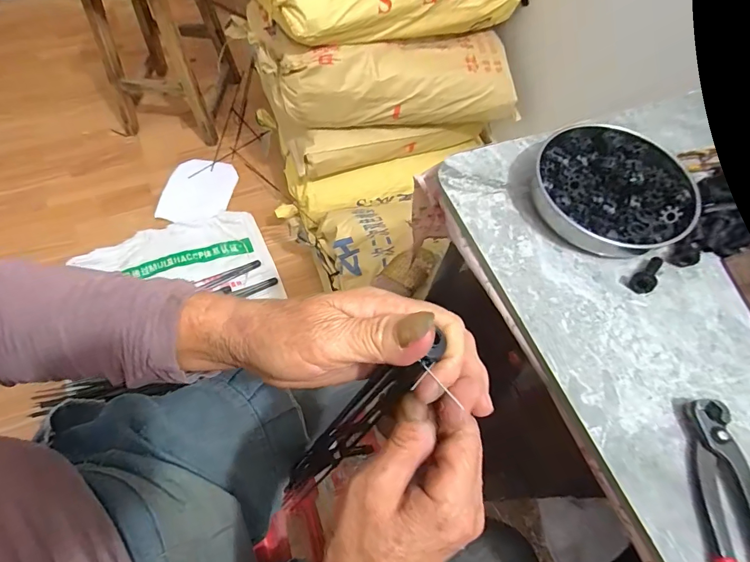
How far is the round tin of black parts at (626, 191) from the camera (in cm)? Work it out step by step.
Edge pixels: (530, 191), (698, 191)
True span ≈ 15.4 cm
Apparent span = 698 - 530 = 168 px
Focal length ≈ 410 px
Distance from the camera = focal length * true span / apparent span = 410 * 15.4 / 168 = 37.6 cm
